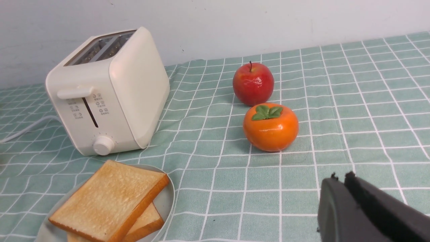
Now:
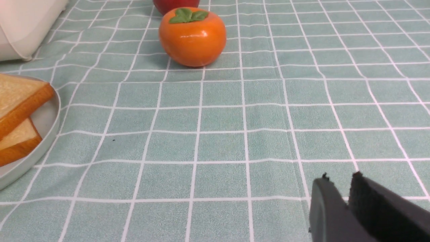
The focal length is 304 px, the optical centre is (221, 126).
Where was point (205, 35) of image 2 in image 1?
[281, 128]
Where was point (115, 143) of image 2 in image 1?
[215, 223]
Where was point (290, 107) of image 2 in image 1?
hidden
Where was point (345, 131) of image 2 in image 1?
hidden
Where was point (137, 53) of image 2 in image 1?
[225, 139]
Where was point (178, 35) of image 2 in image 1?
[259, 129]
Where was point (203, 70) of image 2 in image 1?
[280, 153]
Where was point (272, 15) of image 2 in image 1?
[338, 96]
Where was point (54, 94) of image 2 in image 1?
[169, 181]
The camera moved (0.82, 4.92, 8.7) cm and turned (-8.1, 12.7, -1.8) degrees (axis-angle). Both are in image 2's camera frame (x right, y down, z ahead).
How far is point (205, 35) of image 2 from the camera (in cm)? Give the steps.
In image 1: (281, 128)
Lens distortion: small
Without the rotation = (281, 128) rotated by (8.1, -12.7, 1.8) degrees = (214, 86)
Disparity in y = 86 - 35 = 51 px
Pixels from centre = 86 - 126 = -40 px
Depth = (focal length * move down - pixels from centre * move ahead) / disparity = (304 * 4.92 - (-40) * 8.7) / 51 = (1495.68 - (-348)) / 51 = 1843.68 / 51 = 36.2 cm
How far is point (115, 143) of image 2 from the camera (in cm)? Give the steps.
In image 1: (215, 223)
Lens distortion: small
Without the rotation = (215, 223) rotated by (8.1, -12.7, 1.8) degrees = (145, 178)
Disparity in y = 178 - 143 = 35 px
Pixels from centre = 178 - 126 = 52 px
Depth = (focal length * move down - pixels from centre * move ahead) / disparity = (304 * 4.92 - 52 * 8.7) / 35 = (1495.68 - 452.4) / 35 = 1043.28 / 35 = 29.8 cm
